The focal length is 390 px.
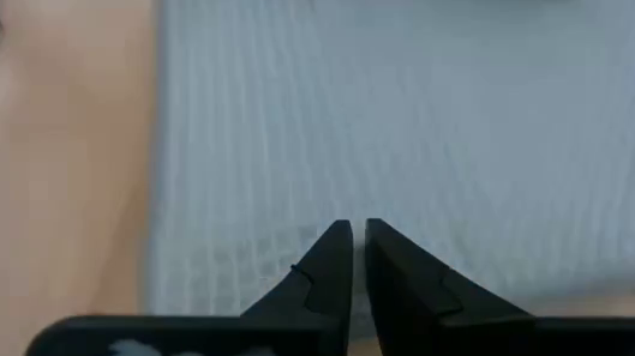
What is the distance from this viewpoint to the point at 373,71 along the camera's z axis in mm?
161

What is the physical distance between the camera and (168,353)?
36 millimetres

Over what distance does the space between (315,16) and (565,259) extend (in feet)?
0.46

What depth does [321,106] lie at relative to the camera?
0.15 metres

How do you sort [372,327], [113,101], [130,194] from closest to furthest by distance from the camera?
1. [372,327]
2. [130,194]
3. [113,101]

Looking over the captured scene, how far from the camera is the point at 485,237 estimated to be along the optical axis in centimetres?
12.5

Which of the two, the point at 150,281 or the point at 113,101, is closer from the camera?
the point at 150,281

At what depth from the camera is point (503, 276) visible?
0.390ft

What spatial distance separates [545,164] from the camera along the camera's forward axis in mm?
137

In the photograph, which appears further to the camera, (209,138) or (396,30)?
(396,30)

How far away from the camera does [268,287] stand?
0.12m

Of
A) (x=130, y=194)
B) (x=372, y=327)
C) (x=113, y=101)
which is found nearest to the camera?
(x=372, y=327)

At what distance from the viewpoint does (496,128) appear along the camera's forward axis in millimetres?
145

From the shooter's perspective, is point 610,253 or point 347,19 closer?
point 610,253

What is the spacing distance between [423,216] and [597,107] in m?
0.09

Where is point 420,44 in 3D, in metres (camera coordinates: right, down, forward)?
(0.045, -0.058, 0.168)

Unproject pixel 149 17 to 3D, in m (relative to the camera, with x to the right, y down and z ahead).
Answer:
(-0.082, -0.078, 0.187)

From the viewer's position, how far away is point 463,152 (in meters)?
0.14

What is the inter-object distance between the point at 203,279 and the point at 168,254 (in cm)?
1.5

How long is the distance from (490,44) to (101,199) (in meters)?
0.17

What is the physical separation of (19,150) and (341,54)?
135 millimetres

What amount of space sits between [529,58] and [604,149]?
4.8 cm

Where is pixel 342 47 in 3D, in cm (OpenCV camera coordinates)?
(1.1, -5.7, 16.9)
